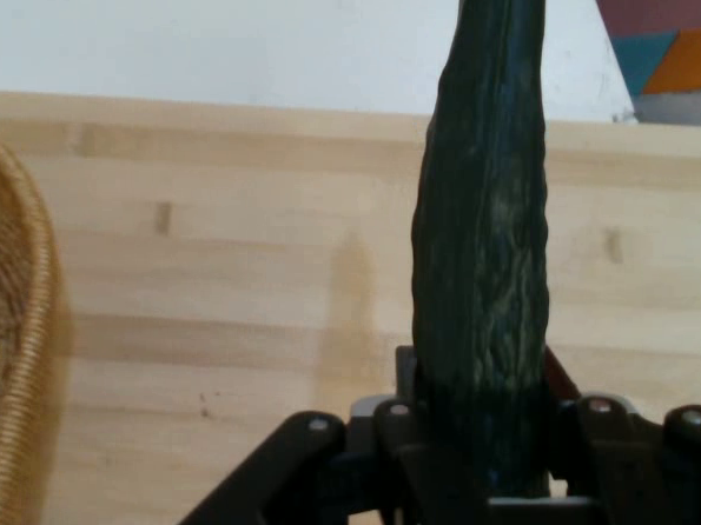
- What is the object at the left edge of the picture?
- A woven basket.
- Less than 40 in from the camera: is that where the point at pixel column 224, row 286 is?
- yes
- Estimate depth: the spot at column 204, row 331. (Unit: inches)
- approximately 14.7 in
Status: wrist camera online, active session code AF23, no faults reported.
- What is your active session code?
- AF23
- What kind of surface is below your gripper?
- A light wooden surface.
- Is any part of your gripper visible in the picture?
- Yes, at the bottom.
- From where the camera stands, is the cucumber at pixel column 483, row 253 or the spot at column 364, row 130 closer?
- the cucumber at pixel column 483, row 253
